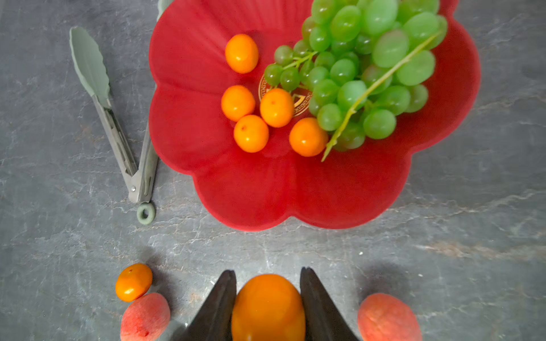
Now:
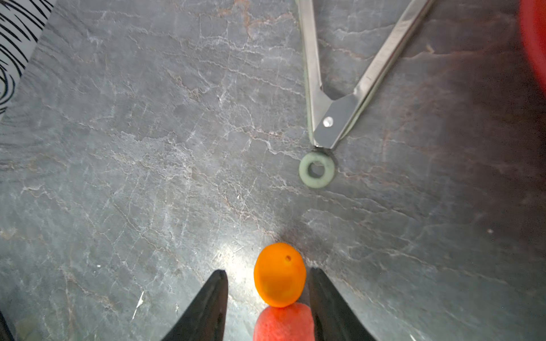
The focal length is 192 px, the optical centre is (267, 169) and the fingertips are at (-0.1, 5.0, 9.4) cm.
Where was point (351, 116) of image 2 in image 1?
[141, 180]
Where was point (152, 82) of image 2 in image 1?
[46, 197]
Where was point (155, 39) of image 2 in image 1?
[42, 167]
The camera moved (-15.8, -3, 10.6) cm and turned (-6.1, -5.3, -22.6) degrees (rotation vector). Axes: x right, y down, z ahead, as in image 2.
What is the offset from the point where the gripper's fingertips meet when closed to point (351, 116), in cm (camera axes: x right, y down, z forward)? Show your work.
In image 1: (141, 180)
Lens distortion: small
With the camera's turn undone = (141, 180) rotated by (6.1, 5.3, 22.6) degrees = (172, 116)
Disparity in x = 172 - 351 = -179 px
Pixels from centre = 172 - 267 = -95 px
Depth = (focal length * move right - pixels from centre * move ahead) / disparity = (192 * (-15.8) - (-95) * 10.6) / (-179) = (-3033.6 - (-1007)) / (-179) = -2026.6 / (-179) = 11.3 cm
Right of the camera = (x - centre x) * depth / focal length = (351 - 267) * 11.3 / 192 = 4.9 cm
Down from the camera = (y - centre y) * depth / focal length = (116 - 169) * 11.3 / 192 = -3.1 cm
Offset = (right, down, depth) - fingertips = (4.9, -3.1, 11.3) - (-0.1, 5.0, 9.4) = (5.0, -8.1, 1.9) cm
Between the fingers? no
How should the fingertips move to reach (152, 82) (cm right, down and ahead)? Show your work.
In image 1: (46, 197)
Lens distortion: small
With the camera's turn undone = (46, 197) rotated by (6.1, 5.3, 22.6) degrees = (90, 99)
Disparity in x = 90 - 152 = -62 px
Pixels from centre = 90 - 267 = -177 px
Depth = (focal length * move right - pixels from centre * move ahead) / disparity = (192 * (-15.8) - (-177) * 10.6) / (-62) = (-3033.6 - (-1876.2)) / (-62) = -1157.4 / (-62) = 18.7 cm
Right of the camera ≈ -11.2 cm
Down from the camera ≈ -8.0 cm
Offset = (right, down, depth) - fingertips = (-11.2, -8.0, 18.7) - (-0.1, 5.0, 9.4) = (-11.1, -13.0, 9.3) cm
Between the fingers? no
